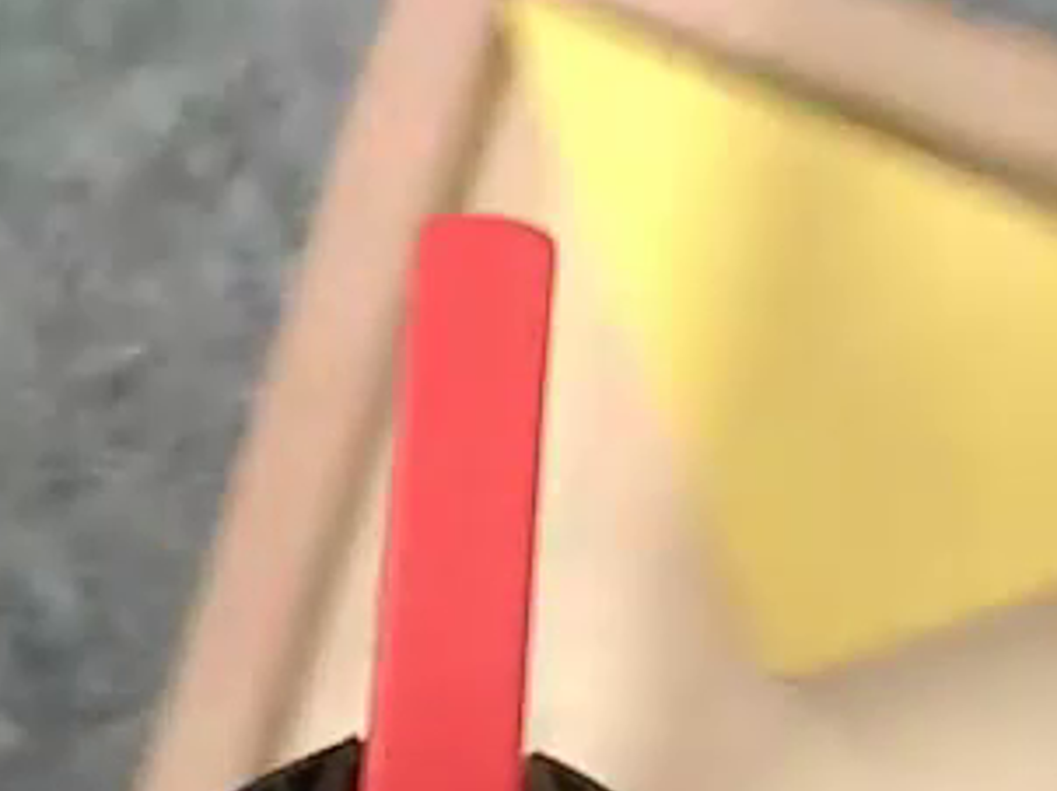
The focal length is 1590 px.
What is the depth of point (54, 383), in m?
0.168
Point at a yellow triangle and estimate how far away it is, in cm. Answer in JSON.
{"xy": [925, 393], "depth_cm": 14.8}
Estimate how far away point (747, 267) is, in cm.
14.9
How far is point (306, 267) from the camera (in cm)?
15.9
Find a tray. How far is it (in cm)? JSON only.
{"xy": [302, 393], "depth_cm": 16.0}
